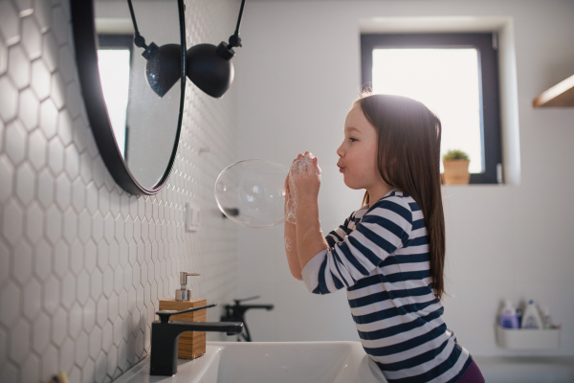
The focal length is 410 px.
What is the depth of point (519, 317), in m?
1.865
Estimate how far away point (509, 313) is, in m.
1.836
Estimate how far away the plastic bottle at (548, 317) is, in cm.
183.0
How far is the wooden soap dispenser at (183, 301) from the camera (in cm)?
74.0
